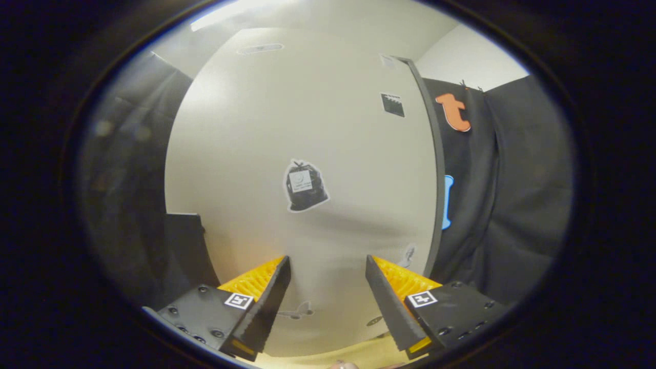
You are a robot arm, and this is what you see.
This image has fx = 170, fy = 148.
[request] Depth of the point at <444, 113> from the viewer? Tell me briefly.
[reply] Approximately 25.4 inches.
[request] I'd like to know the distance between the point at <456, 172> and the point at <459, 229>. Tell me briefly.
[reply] 13.3 inches
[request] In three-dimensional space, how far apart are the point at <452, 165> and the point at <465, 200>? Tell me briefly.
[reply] That's roughly 8.4 inches.
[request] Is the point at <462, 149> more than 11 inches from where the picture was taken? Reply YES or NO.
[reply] YES
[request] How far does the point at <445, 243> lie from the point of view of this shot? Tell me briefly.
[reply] It's roughly 27.4 inches from the lens.
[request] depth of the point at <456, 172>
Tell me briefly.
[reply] It's about 26.2 inches away.
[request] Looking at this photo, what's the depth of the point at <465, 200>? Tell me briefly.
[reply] 26.0 inches.
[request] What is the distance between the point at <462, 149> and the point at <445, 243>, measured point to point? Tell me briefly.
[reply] It's about 22.4 inches.
